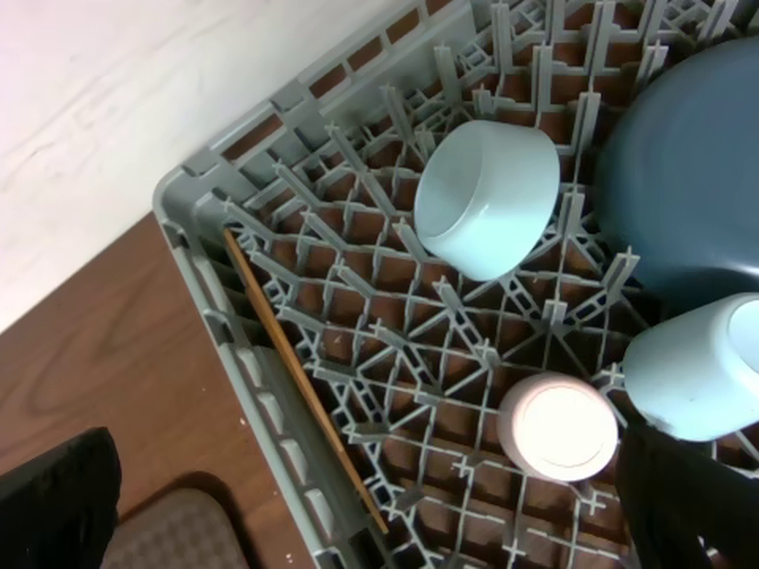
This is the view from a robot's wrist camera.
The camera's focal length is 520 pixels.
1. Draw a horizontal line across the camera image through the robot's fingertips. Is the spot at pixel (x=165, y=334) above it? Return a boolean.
True
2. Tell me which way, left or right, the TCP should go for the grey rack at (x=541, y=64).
Right
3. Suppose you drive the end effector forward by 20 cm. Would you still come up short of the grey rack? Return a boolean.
True
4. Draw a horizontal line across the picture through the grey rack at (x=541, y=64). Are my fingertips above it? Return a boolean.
False
